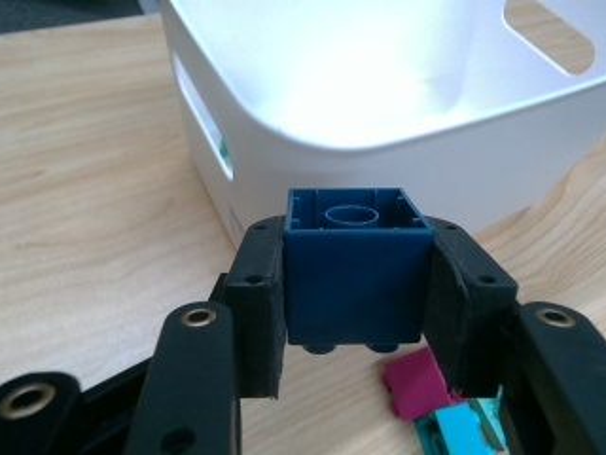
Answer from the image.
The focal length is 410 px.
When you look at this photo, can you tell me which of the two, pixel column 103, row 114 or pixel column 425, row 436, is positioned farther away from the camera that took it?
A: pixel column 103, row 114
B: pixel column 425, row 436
A
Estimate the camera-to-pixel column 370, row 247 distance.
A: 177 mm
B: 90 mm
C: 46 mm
B
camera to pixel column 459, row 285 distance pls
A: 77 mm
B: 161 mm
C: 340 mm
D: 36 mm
A
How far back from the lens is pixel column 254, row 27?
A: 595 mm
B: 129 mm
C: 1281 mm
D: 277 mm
D
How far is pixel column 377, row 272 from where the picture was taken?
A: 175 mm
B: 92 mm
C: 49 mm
B
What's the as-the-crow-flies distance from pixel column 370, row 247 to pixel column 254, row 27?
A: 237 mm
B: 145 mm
A
